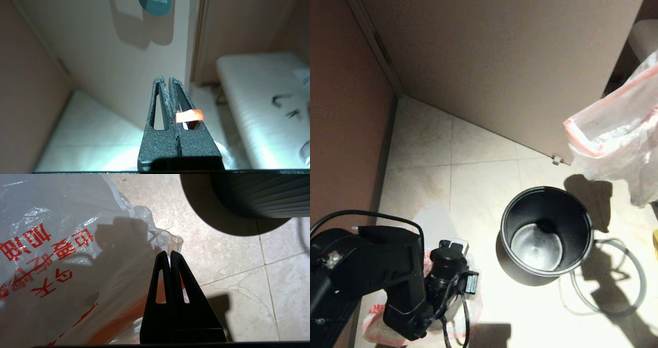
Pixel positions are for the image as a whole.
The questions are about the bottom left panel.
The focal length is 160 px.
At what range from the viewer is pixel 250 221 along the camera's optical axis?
1.040 ft

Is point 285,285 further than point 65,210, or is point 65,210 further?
point 285,285

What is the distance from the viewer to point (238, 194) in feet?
0.84

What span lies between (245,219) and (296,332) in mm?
297

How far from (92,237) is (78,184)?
68 millimetres

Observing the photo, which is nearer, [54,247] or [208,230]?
[54,247]

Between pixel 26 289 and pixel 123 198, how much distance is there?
16.7 cm

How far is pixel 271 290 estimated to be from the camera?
34.5 cm

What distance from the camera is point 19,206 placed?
165 millimetres

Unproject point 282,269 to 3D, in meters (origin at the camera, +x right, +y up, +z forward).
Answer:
(0.277, -0.017, 0.338)

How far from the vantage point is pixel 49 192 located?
0.18 metres

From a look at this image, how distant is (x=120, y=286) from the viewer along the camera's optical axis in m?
0.19

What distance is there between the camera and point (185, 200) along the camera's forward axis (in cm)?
30.5

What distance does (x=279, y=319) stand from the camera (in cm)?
35.9

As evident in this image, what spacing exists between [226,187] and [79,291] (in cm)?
28.6

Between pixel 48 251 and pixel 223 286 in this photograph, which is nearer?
pixel 48 251

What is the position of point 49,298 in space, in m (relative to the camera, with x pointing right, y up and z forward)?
(-0.130, -0.046, 0.196)
